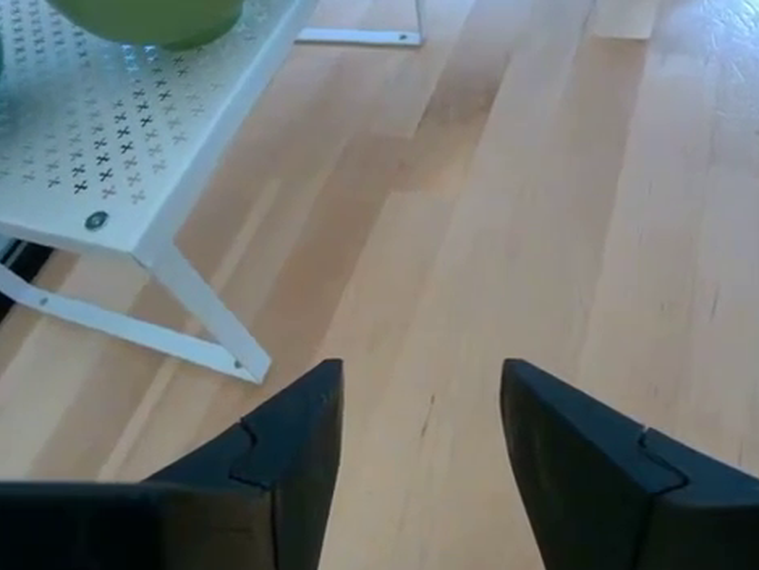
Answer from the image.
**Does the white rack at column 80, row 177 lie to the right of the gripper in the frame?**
Nope

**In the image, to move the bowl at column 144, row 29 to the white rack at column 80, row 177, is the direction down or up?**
Down

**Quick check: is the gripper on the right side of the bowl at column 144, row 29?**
Yep

